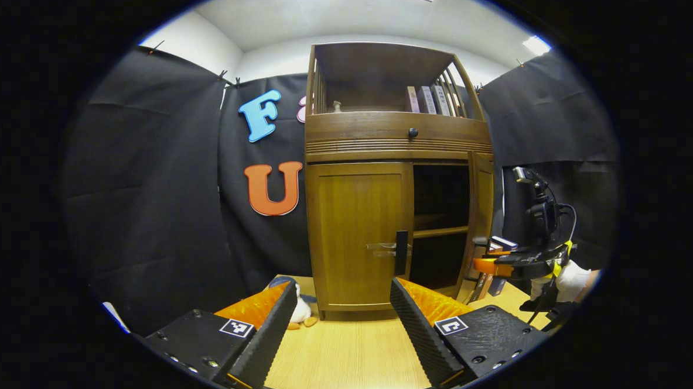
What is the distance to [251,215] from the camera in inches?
34.03

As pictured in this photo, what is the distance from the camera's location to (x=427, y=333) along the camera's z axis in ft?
0.20

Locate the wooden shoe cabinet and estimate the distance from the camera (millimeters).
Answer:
(395, 142), 430 millimeters

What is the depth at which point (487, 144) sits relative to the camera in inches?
16.41

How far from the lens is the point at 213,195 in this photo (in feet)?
2.40

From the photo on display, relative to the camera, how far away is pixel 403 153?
430mm

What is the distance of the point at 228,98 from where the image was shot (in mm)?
786

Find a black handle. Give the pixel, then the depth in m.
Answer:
(402, 252), 0.427 m

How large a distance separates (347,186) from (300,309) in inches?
18.17

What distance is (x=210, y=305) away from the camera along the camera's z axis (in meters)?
0.55

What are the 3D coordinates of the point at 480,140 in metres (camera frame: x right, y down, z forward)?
(0.384, -0.182, 0.418)

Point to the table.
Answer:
(349, 357)

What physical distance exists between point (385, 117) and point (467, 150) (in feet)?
0.81

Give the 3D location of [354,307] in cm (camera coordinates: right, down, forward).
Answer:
(2.5, 39.3, 47.5)

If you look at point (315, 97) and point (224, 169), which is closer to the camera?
point (315, 97)

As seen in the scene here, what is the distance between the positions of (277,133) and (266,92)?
319 millimetres

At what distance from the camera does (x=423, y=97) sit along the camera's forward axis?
2.027 ft

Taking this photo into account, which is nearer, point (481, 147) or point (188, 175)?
point (481, 147)

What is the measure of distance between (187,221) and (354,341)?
79.9 centimetres
